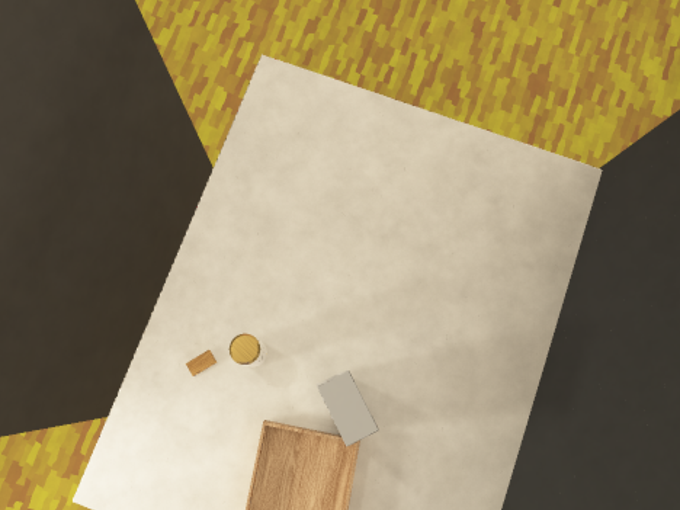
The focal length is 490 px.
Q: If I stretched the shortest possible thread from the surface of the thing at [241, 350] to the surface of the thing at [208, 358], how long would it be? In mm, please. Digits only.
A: 46
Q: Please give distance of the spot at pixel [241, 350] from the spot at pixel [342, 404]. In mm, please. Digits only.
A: 198
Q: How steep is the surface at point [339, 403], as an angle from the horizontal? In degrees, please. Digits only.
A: 0
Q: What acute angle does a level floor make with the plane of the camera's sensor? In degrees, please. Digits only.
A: 15
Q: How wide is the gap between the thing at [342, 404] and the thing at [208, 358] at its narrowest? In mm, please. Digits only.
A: 196
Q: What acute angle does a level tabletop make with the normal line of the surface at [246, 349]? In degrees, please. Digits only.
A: 90
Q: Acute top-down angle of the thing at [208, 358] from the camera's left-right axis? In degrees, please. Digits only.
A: 32
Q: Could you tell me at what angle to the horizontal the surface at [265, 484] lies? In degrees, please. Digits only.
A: 0
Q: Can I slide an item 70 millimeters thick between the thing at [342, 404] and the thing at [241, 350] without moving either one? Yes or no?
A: yes
